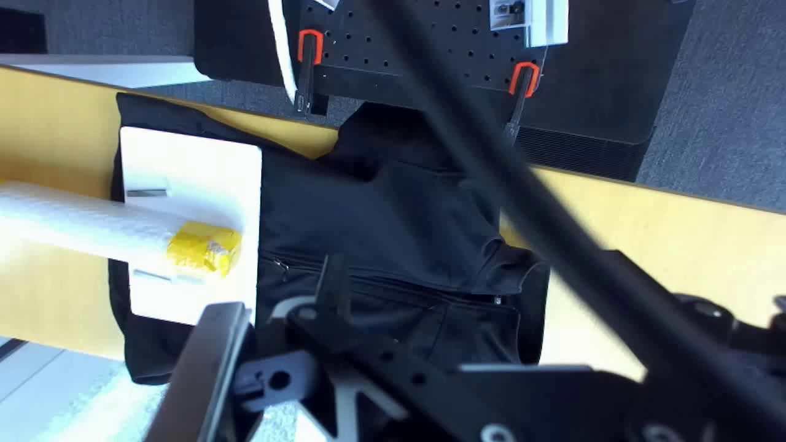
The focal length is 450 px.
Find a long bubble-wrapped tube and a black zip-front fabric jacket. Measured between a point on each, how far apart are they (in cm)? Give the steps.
Long bubble-wrapped tube: pixel (129, 234), depth ≈ 58.9 cm
Black zip-front fabric jacket: pixel (377, 203), depth ≈ 60.9 cm
Gap across the image ≈ 32.6 cm
Depth gap = 60.9 − 58.9 = 2.0 cm
Total distance = √(gap across the image² + depth gap²) = √(32.6² + 2.0²) = 32.7 cm
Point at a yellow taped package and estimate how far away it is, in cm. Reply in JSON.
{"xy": [203, 249], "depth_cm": 58.4}
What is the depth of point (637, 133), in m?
0.568
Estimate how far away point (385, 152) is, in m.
0.592
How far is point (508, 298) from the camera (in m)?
0.649
